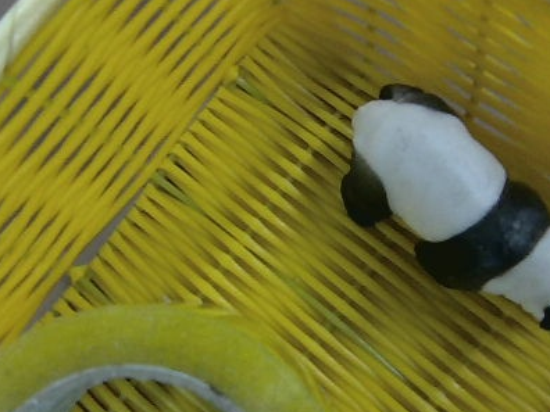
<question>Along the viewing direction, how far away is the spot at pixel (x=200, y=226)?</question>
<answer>Approximately 21 centimetres.</answer>
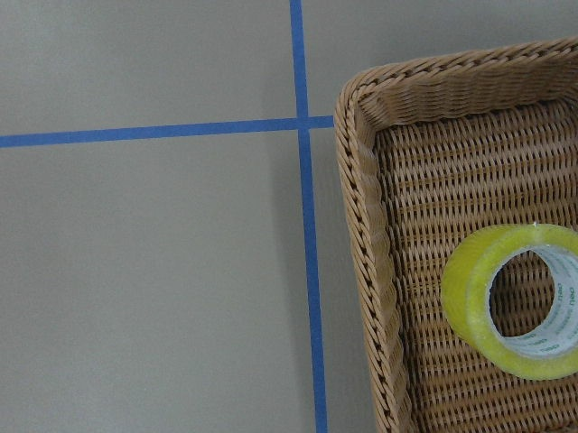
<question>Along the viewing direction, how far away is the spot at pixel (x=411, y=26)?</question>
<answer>Approximately 36 centimetres.</answer>
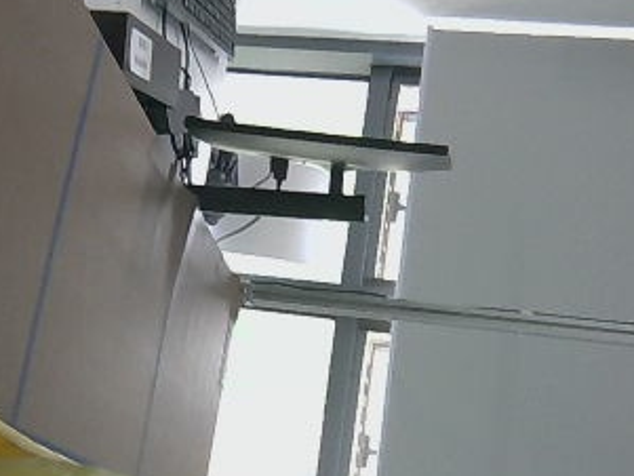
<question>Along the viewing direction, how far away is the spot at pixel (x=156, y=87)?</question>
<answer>Approximately 129 centimetres.</answer>
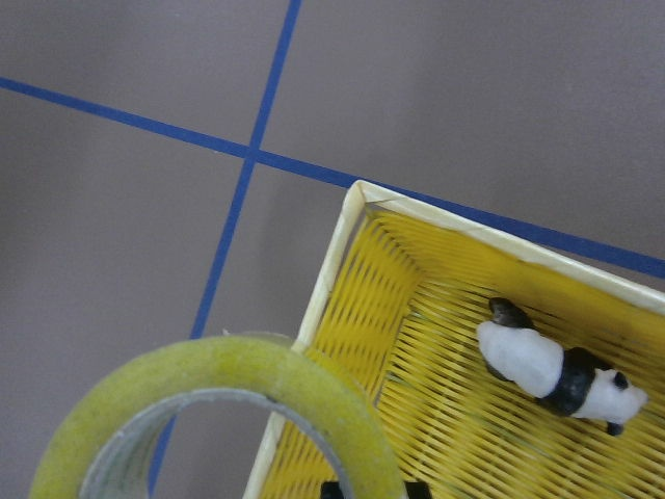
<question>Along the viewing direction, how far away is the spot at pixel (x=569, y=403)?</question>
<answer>Approximately 23 centimetres.</answer>
